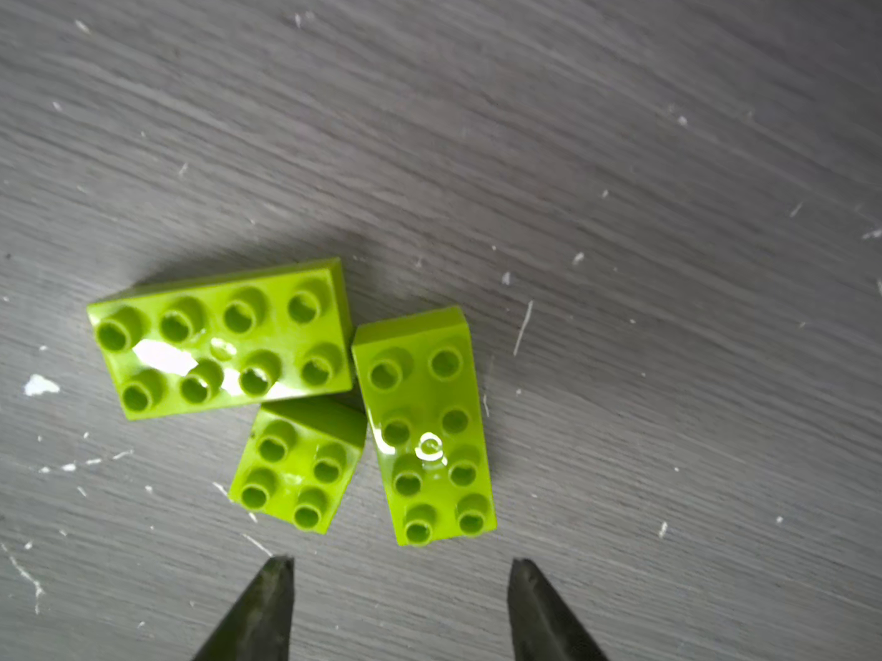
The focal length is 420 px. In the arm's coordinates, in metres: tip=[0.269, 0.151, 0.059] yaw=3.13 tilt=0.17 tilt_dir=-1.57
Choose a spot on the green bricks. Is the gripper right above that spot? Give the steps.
Green bricks: pixel (226, 345)
Going straight down, the gripper lands at: (438, 493)
Offset right in the image ≈ -0.055 m
Offset up in the image ≈ 0.042 m
Image right, in the arm's axes = (cos(yaw), sin(yaw)) = (cos(3.13), sin(3.13)) = (-1.000, 0.012)
Image up, in the arm's axes = (-sin(yaw), cos(yaw)) = (-0.012, -1.000)
Move = offset right * image right + offset up * image up = -0.055 * (-1.000, 0.012) + 0.042 * (-0.012, -1.000) = (0.054, -0.043) m
Target = tip + move = (0.269, 0.151) + (0.054, -0.043) = (0.323, 0.108) m
Distance to move = sqrt(0.054^2 + (-0.043)^2) = 0.069 m
Lined up (within 0.02 m)? 0.069 >= 0.02, so no
